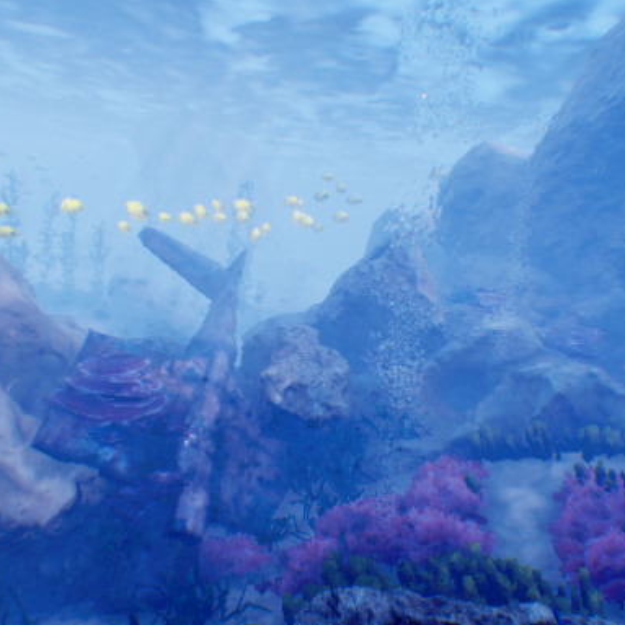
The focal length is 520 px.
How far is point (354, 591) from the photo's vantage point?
381 cm

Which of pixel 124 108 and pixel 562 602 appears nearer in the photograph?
pixel 562 602

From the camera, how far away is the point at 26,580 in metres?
7.64

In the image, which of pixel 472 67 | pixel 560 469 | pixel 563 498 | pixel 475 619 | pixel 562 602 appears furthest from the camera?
pixel 472 67

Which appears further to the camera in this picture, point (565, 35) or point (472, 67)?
point (472, 67)

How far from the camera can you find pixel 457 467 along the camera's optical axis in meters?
8.77

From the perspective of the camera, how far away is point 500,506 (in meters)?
7.89

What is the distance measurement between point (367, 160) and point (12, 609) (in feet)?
157

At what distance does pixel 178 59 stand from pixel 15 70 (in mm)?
13142

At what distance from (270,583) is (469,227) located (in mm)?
13479

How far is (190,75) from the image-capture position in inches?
1144

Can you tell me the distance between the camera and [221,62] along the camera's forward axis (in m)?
26.1

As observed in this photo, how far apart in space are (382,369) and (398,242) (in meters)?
3.62

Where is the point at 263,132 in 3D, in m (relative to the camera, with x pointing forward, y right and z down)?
(42.94, -3.94, -14.58)

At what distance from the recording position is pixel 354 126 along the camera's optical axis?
36.6m

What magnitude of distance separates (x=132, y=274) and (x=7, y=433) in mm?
22220

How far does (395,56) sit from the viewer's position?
22.4m

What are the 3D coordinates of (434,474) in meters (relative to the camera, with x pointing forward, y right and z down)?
(8.53, 2.03, 2.67)

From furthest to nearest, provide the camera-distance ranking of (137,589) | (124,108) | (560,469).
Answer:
(124,108), (560,469), (137,589)

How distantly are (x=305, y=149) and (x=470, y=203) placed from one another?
33.6 m

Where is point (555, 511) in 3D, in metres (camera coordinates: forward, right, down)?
(7.50, 3.56, 2.92)

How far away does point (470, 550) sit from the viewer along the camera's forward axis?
6148mm

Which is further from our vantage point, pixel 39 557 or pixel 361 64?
pixel 361 64
